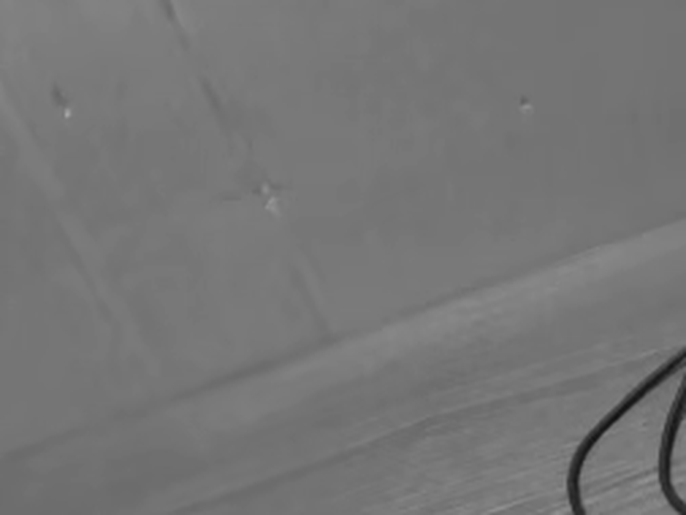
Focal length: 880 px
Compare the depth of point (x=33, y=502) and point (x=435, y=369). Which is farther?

Point (x=33, y=502)

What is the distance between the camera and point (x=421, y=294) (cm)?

65.3 centimetres

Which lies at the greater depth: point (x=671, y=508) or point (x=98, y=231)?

Point (x=98, y=231)

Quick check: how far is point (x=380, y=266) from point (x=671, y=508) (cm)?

33.4 centimetres

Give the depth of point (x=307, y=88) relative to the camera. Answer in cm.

61.2 centimetres

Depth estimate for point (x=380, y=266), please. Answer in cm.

65.0 centimetres

